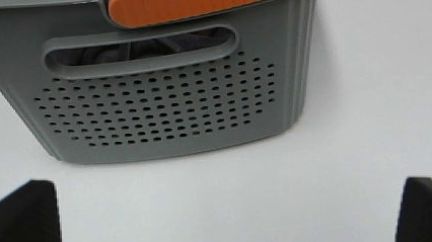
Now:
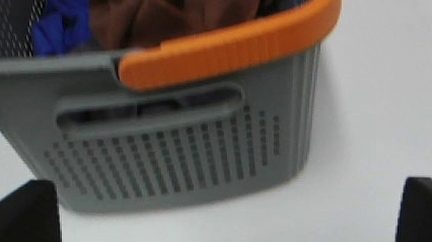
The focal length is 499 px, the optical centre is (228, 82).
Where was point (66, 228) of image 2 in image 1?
[59, 181]
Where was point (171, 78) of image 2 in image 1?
[163, 15]
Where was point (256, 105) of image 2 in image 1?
[250, 49]
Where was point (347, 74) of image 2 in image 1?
[343, 35]
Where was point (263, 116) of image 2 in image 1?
[257, 62]
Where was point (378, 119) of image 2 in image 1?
[374, 78]
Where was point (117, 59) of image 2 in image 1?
out of view
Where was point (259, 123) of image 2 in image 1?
[252, 70]
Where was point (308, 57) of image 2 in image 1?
out of view
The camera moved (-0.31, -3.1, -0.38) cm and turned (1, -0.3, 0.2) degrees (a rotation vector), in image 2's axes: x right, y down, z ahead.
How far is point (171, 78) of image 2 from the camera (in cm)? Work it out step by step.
In image 1: (163, 15)
Lens distortion: small
Corrected for the turn = (163, 15) rotated by (-1, 0.3, -0.2) degrees = (166, 24)
Shift in y = 24 − 78 = -54 px
Pixels from centre = 24 − 82 = -58 px
Depth = (focal length × move down − pixels from centre × move ahead) / shift = (499 × (-3.1) − (-58) × (-0.38)) / (-54) = (-1546.9 − 22.04) / (-54) = -1568.94 / (-54) = 29.1 cm
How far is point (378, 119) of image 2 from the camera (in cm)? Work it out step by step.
In image 1: (374, 78)
Lens distortion: small
Corrected for the turn = (374, 78) rotated by (-1, 0.3, -0.2) degrees = (377, 86)
Shift in y = 86 − 119 = -33 px
Pixels from centre = 86 − 82 = 4 px
Depth = (focal length × move down − pixels from centre × move ahead) / shift = (499 × (-3.1) − 4 × (-0.38)) / (-33) = (-1546.9 − (-1.52)) / (-33) = -1545.38 / (-33) = 46.8 cm
